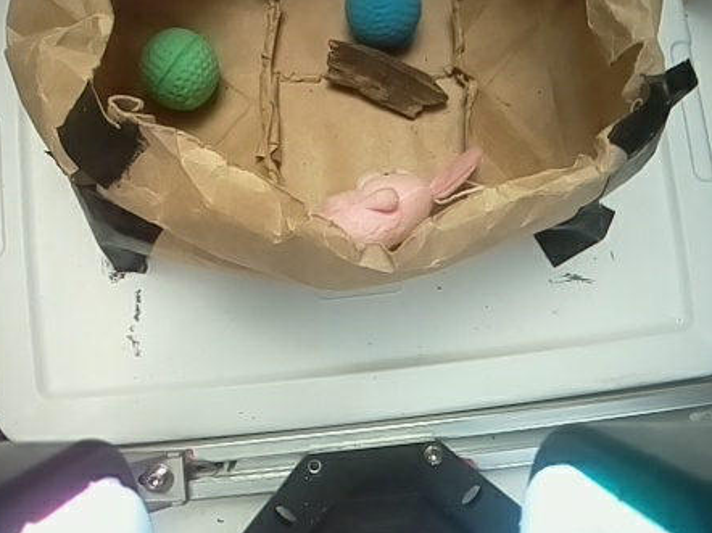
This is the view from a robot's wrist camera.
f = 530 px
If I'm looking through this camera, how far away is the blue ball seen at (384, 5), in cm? 26.9 centimeters
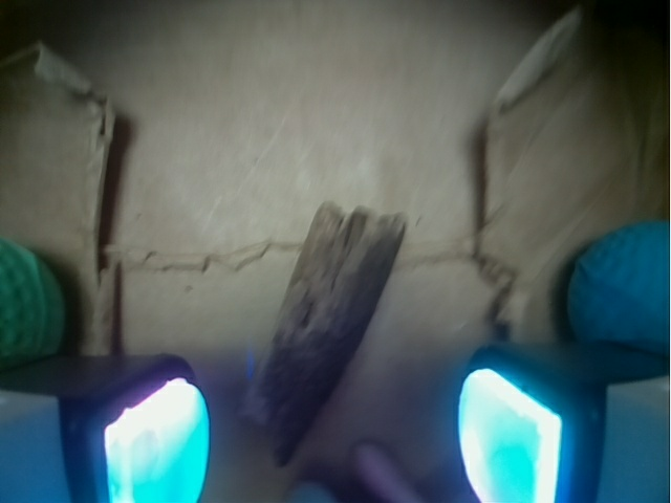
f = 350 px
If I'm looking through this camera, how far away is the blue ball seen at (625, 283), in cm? 7.3 centimeters
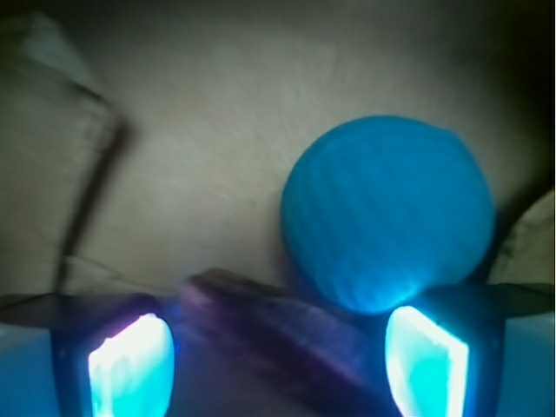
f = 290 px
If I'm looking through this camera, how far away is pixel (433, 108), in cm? 7.9 centimeters
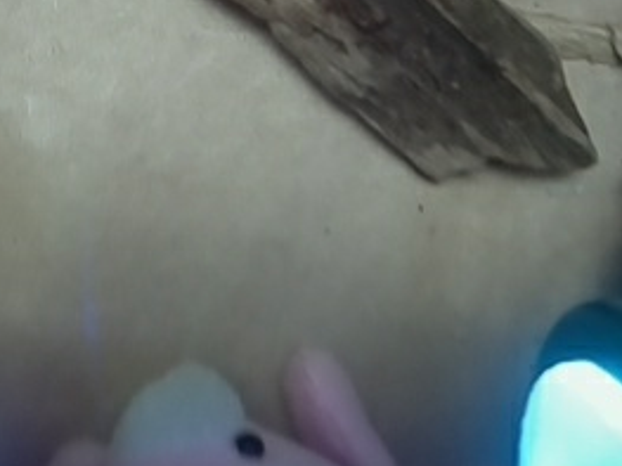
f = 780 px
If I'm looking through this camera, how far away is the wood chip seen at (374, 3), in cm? 10.0 centimeters
